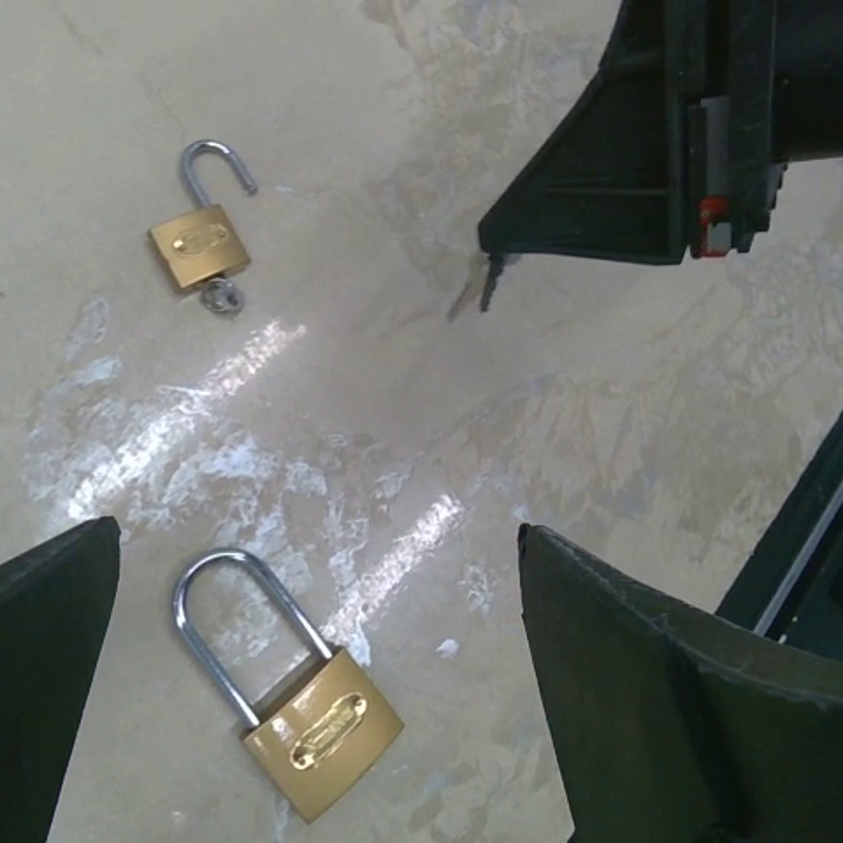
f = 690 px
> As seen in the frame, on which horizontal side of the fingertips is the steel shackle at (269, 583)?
left
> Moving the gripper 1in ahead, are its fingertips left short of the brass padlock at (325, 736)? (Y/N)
N.
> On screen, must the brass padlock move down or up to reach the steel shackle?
up
